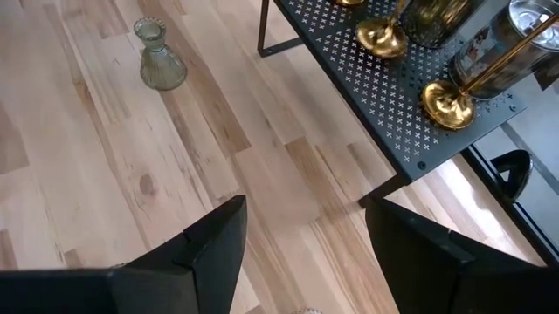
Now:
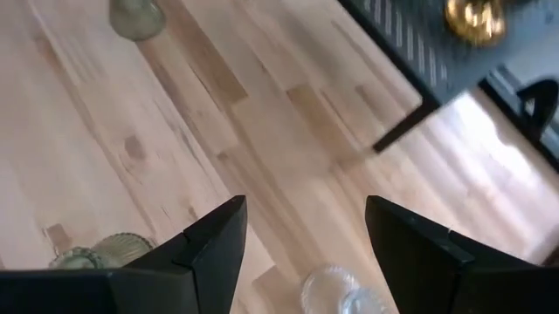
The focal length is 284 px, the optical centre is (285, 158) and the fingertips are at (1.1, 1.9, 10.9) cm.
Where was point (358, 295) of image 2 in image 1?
out of view
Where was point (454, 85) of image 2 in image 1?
[426, 162]
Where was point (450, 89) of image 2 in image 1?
[422, 166]
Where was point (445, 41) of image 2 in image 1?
[420, 124]
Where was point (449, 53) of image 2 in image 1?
[423, 134]
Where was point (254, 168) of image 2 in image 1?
[250, 213]
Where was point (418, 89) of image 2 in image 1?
[392, 163]
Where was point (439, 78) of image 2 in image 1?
[412, 155]
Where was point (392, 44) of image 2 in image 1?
[373, 121]
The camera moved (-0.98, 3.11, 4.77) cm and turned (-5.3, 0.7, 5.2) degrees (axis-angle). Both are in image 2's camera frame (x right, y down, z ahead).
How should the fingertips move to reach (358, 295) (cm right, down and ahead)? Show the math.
Same point in image 1: out of view, so can't triangulate
Depth ~ 24.0 cm
Right of the camera = (x - centre x) * depth / focal length = (358 - 285) * 24.0 / 284 = 6.2 cm
Down from the camera = (y - centre y) * depth / focal length = (295 - 158) * 24.0 / 284 = 11.6 cm
Offset = (right, down, depth) - fingertips = (6.2, 11.6, 24.0) - (1.1, 1.9, 10.9) = (5.1, 9.7, 13.1) cm
Is that point where the fingertips would close? no
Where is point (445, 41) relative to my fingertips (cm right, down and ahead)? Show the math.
Same point in image 1: (420, 124)
Lens distortion: small
With the camera's turn undone = (420, 124) rotated by (5.3, -0.7, -5.2) degrees = (413, 85)
Shift in y = 85 - 41 = 44 px
Pixels from centre = 85 - 158 = -73 px
Depth = (focal length * move down - pixels from centre * move ahead) / shift = (284 * 3.11 - (-73) * 4.77) / 44 = (883.24 - (-348.21)) / 44 = 1231.45 / 44 = 28.0 cm
Right of the camera ~ 16.0 cm
Down from the camera ~ -11.7 cm
Offset = (right, down, depth) - fingertips = (16.0, -11.7, 28.0) - (1.1, 1.9, 10.9) = (14.9, -13.6, 17.1) cm
Is that point where the fingertips would close? no
